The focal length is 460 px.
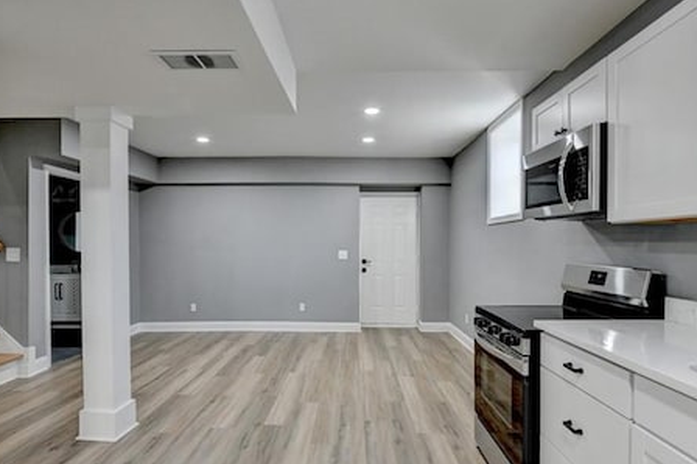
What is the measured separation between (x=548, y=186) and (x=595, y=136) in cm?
50

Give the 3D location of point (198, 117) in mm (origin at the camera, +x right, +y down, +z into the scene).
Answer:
(-1413, -1071, 4433)

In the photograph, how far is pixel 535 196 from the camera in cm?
279

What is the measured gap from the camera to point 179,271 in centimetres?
663

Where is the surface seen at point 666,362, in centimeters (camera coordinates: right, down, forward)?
(93, 38, 133)

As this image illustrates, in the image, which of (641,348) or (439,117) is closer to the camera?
(641,348)

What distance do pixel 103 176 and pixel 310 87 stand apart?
1.61 m

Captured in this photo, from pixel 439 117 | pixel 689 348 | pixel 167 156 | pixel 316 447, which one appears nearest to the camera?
pixel 689 348

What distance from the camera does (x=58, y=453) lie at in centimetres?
274

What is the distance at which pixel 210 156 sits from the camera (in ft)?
20.9

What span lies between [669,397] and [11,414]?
160 inches

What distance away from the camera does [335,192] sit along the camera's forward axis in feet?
21.6

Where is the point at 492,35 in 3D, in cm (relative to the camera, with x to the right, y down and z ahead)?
(77, -105, 253)

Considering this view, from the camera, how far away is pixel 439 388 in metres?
4.01

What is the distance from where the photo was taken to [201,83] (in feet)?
8.48

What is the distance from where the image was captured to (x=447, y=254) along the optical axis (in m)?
6.65

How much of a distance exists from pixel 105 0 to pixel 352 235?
5.02 meters

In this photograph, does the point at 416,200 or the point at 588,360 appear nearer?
the point at 588,360

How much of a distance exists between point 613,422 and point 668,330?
0.55 m

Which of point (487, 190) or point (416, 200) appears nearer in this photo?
point (487, 190)

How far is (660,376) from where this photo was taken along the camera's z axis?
4.05 feet

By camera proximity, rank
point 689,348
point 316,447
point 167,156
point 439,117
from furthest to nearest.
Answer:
point 167,156, point 439,117, point 316,447, point 689,348

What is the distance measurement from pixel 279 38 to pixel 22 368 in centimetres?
400
